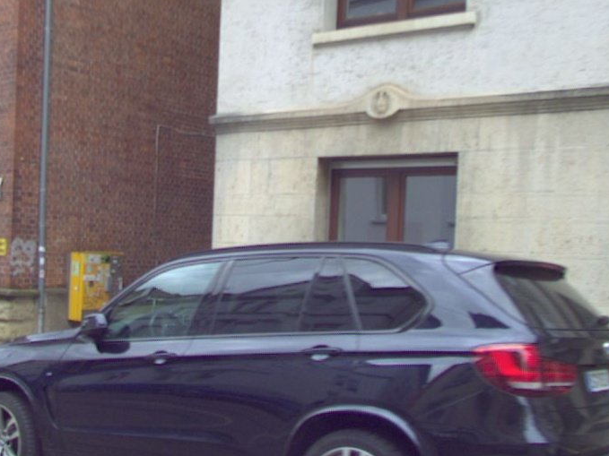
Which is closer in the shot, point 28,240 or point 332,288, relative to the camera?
point 332,288

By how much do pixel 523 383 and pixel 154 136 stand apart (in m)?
11.3

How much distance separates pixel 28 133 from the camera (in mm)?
12495

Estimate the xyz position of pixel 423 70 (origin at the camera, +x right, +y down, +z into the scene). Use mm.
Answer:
(1120, -1492, 9168)

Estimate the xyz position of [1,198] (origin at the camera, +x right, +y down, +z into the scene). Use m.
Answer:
(-4.35, -0.43, 12.42)

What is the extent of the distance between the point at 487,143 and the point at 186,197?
7.82 m

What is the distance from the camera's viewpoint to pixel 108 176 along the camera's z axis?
1395cm

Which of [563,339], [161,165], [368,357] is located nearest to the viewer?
[563,339]

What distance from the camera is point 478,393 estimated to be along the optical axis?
14.5ft

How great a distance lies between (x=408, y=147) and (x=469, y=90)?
0.76 metres

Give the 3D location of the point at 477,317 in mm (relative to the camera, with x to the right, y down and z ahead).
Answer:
(831, 433, 4592)

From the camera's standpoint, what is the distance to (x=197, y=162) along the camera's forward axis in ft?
52.3

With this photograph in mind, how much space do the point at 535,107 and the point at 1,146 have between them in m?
7.45

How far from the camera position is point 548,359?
14.5ft

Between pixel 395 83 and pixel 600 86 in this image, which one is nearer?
pixel 600 86

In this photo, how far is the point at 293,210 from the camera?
984 cm

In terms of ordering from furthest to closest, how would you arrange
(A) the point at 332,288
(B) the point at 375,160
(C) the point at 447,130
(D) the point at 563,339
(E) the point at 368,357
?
1. (B) the point at 375,160
2. (C) the point at 447,130
3. (A) the point at 332,288
4. (E) the point at 368,357
5. (D) the point at 563,339

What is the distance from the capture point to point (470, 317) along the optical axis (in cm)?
459

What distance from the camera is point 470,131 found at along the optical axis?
349 inches

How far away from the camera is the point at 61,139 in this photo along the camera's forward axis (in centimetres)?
1306

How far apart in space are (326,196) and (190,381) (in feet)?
15.6

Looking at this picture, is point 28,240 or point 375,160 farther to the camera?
point 28,240

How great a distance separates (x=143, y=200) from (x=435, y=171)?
6605 mm
